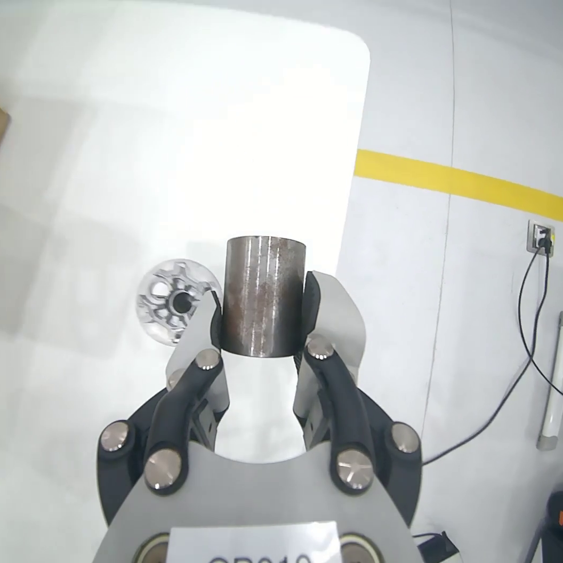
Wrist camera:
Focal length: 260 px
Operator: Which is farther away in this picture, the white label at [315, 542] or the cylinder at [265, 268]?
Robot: The cylinder is the more distant one.
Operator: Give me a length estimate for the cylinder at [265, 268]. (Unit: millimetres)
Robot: Best guess, 49 millimetres.
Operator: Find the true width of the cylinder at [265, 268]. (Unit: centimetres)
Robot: Around 3.4 centimetres across.
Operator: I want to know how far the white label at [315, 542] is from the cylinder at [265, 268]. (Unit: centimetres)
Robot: They're about 8.0 centimetres apart.
